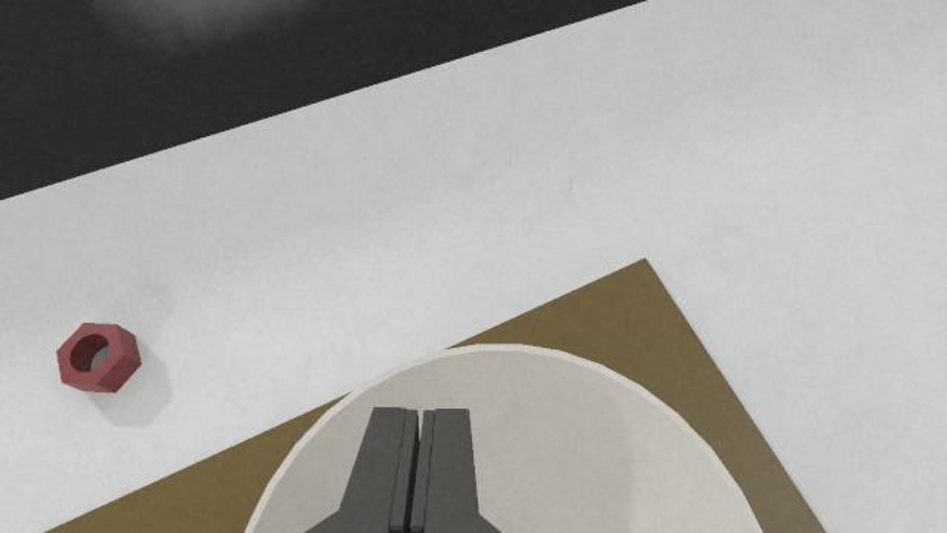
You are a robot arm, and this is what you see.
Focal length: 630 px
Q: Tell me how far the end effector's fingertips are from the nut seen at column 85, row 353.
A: The fingertips are 291 millimeters from the nut seen at column 85, row 353.
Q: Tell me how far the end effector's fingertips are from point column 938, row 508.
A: The fingertips are 274 millimeters from point column 938, row 508.
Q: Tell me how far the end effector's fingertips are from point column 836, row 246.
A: The fingertips are 297 millimeters from point column 836, row 246.
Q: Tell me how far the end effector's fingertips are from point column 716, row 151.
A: The fingertips are 305 millimeters from point column 716, row 151.
